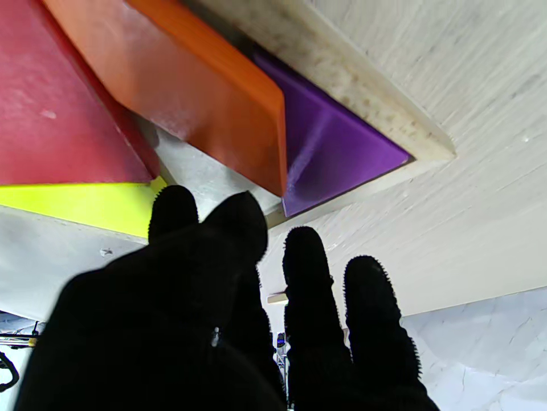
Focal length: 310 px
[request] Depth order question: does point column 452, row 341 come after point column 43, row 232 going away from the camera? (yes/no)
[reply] yes
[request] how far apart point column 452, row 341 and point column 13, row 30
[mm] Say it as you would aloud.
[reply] six hundred forty-two millimetres
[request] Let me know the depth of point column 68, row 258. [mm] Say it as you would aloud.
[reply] two hundred fifty-three millimetres
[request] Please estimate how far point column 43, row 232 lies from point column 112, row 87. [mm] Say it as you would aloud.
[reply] one hundred seventy-two millimetres
